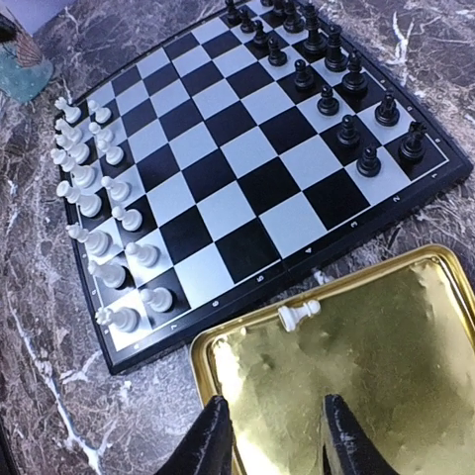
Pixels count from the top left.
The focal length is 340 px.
Does the end effector need a leftward or rightward shift to align with the white chessman at (97, 241)?
=> left
Estimate the straight-line distance from the gripper tips to the chessboard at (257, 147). Use cm. A rough figure will do. Digits only.
=> 18
The white pawn at (158, 299) sideways from the fingers: how far (cm)? A rough figure will do. Digits only. Count right as positive.
=> -7
How far from the tips of my gripper is the gold tray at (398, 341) (cm)? A rough figure will do. Digits only.
=> 12
Tell me whether the jaws would still fall short of the white pawn at (158, 299) once pushed 4 centimeters along their axis.
=> Yes
